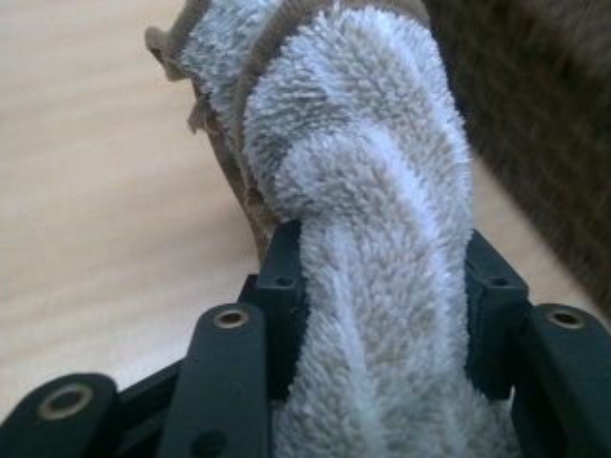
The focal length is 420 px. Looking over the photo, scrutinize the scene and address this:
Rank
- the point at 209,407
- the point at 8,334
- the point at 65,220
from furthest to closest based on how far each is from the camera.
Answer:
the point at 65,220, the point at 8,334, the point at 209,407

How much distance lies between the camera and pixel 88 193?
193 mm

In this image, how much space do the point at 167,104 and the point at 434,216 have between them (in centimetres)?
18.2

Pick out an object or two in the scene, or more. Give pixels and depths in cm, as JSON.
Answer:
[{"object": "towel roll", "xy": [373, 237], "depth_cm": 7.8}]

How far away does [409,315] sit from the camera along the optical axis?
7.5 cm

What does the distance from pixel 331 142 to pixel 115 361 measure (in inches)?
4.97

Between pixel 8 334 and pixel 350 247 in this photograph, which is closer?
pixel 350 247

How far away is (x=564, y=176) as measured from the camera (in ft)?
0.54

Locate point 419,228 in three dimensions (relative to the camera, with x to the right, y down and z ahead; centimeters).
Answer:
(2.2, 0.0, 7.7)

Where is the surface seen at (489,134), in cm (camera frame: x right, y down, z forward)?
(9.0, -4.6, 19.8)

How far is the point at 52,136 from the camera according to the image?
8.23 inches

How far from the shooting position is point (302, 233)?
8.8 centimetres

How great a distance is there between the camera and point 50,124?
21.3 centimetres

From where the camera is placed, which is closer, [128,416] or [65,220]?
[128,416]

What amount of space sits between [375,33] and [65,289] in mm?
156

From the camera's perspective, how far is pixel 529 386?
2.65 inches

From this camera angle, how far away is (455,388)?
0.08 m

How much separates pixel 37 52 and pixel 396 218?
25.0 centimetres
